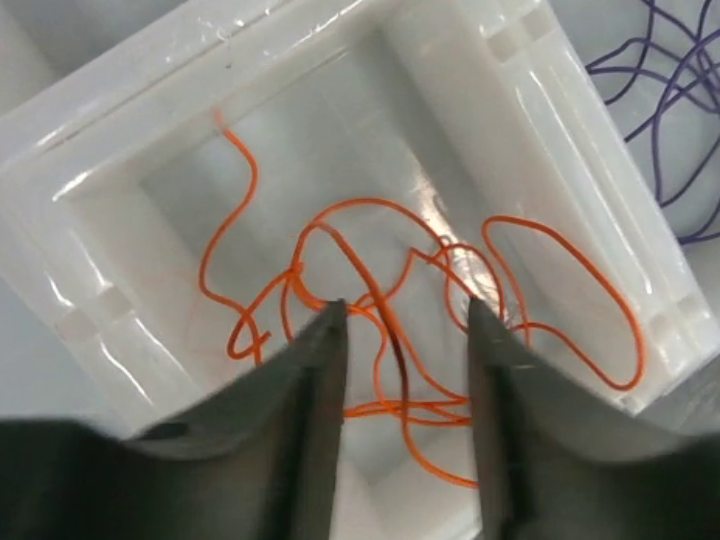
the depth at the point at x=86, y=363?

14.6 cm

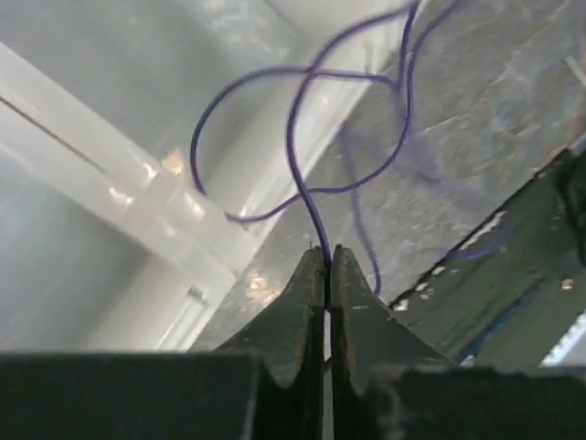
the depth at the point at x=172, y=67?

22.3 cm

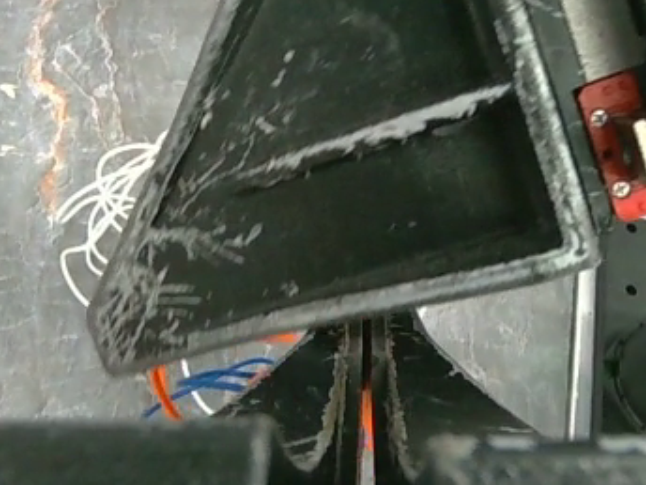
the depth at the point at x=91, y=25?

42.8 cm

